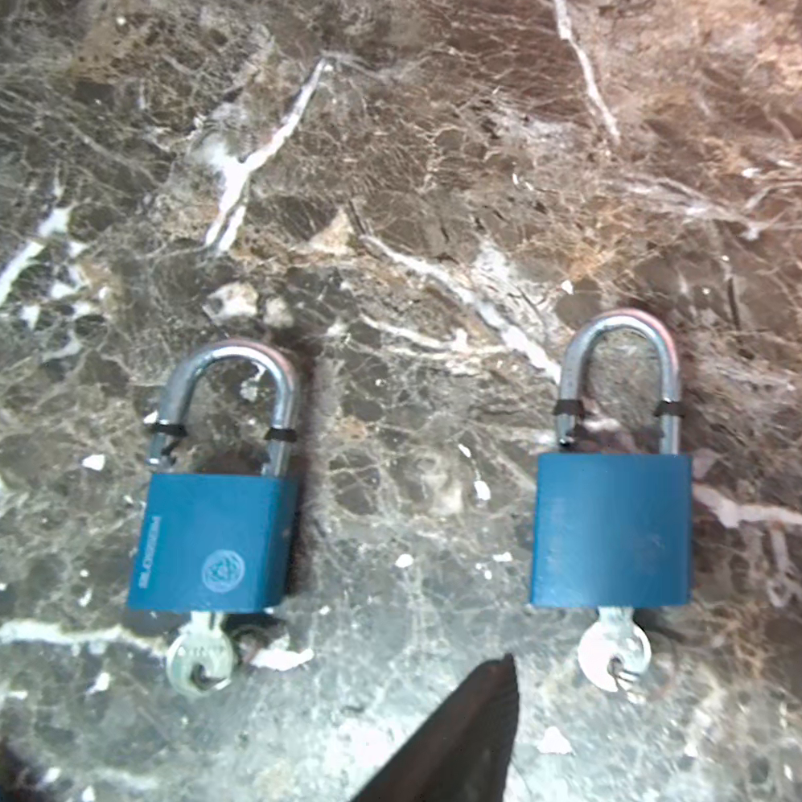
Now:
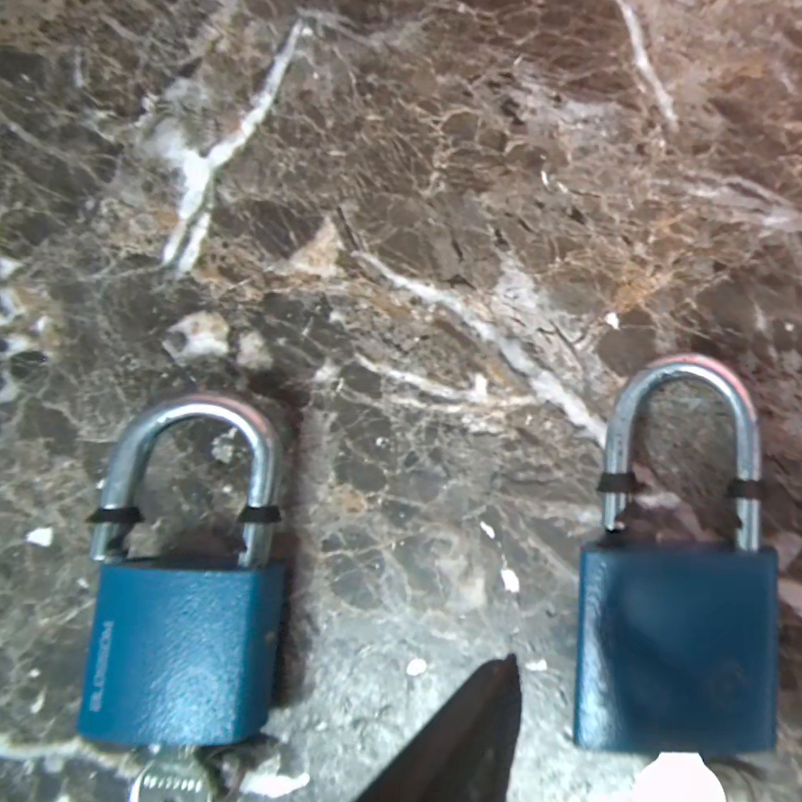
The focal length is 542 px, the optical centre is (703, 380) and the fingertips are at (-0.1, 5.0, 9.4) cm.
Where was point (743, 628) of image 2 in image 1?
[664, 510]
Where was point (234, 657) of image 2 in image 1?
[258, 543]
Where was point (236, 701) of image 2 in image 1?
[258, 578]
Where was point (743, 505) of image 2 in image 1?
[666, 420]
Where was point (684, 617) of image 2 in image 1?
[618, 503]
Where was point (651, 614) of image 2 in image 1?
[592, 500]
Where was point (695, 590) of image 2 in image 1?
[626, 482]
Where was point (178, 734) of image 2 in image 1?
[210, 602]
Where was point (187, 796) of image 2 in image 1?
[213, 662]
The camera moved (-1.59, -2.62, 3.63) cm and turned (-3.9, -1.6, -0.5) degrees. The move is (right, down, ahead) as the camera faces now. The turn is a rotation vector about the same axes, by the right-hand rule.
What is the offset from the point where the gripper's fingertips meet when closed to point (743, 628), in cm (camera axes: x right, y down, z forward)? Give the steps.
Same point in image 1: (664, 510)
Lens distortion: small
Without the rotation = (664, 510) rotated by (3.9, 1.6, 0.5) degrees = (679, 471)
Parallax in y = 471 − 628 = -157 px
Pixels from centre = 471 − 380 = 91 px
Depth = (focal length × move down − pixels from centre × move ahead) ÷ parallax = (542 × (-2.62) − 91 × 3.63) ÷ (-157) = (-1420.04 − 330.33) ÷ (-157) = -1750.37 ÷ (-157) = 11.1 cm
Right of the camera ≈ 0.8 cm
Down from the camera ≈ 4.8 cm
Offset = (right, down, depth) − fingertips = (0.8, 4.8, 11.1) − (-0.1, 5.0, 9.4) = (0.9, -0.2, 1.7) cm
Would closing now pinch that exact spot? no
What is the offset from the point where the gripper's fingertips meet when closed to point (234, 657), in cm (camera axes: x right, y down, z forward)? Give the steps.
Same point in image 1: (258, 543)
Lens distortion: small
Without the rotation = (258, 543) rotated by (3.9, 1.6, 0.5) degrees = (289, 497)
Parallax in y = 497 − 657 = -160 px
Pixels from centre = 497 − 380 = 117 px
Depth = (focal length × move down − pixels from centre × move ahead) ÷ parallax = (542 × (-2.62) − 117 × 3.63) ÷ (-160) = (-1420.04 − 424.71) ÷ (-160) = -1844.75 ÷ (-160) = 11.5 cm
Right of the camera ≈ -10.0 cm
Down from the camera ≈ 5.5 cm
Offset = (right, down, depth) − fingertips = (-10.0, 5.5, 11.5) − (-0.1, 5.0, 9.4) = (-9.9, 0.5, 2.1) cm
Would closing now pinch that exact spot? no
